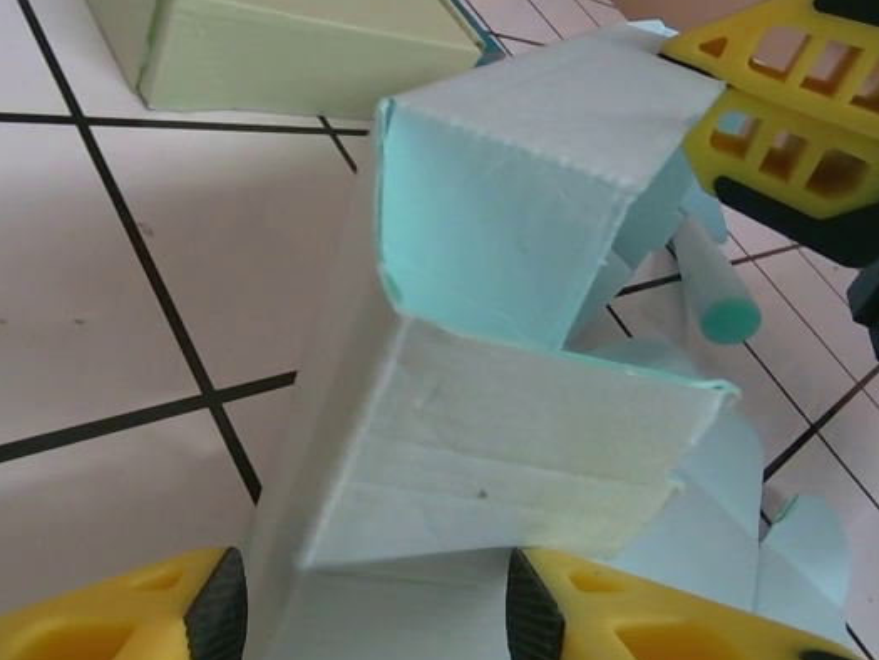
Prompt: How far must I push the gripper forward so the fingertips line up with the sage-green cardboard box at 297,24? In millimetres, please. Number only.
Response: 180

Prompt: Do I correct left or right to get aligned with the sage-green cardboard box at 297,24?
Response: left

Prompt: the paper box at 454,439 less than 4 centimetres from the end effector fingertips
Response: yes

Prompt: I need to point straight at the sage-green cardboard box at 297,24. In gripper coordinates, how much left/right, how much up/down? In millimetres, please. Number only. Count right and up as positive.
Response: -26, 68

